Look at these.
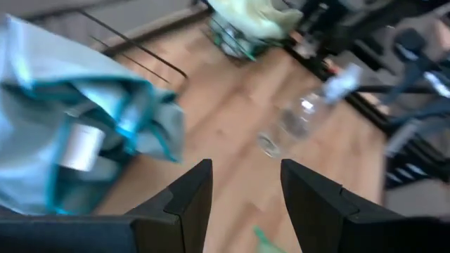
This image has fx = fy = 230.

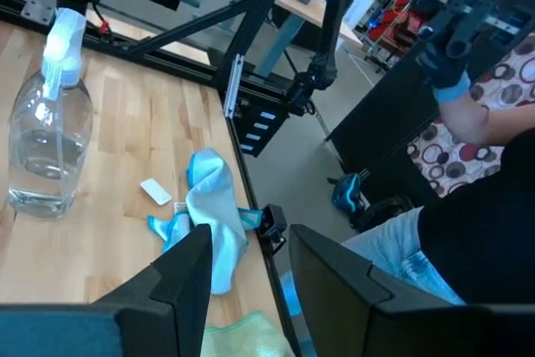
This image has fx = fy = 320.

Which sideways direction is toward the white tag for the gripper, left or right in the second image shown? left
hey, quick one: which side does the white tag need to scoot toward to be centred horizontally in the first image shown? right
